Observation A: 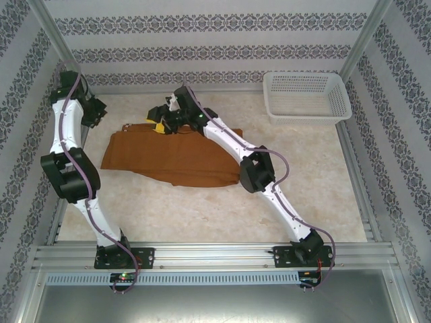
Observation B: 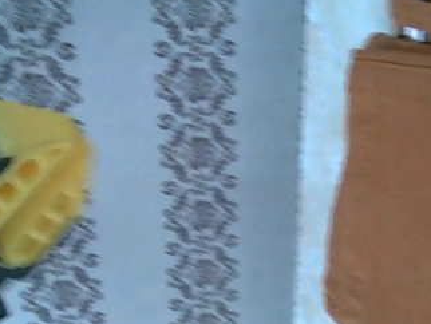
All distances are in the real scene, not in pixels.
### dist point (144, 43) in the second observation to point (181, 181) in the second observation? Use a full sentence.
Point (144, 43) in the second observation and point (181, 181) in the second observation sit about 12.2 cm from each other.

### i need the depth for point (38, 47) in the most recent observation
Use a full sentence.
Point (38, 47) in the most recent observation is at a depth of 42.8 cm.

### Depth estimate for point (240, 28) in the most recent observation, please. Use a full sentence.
The camera is separated from point (240, 28) in the most recent observation by 46.7 cm.

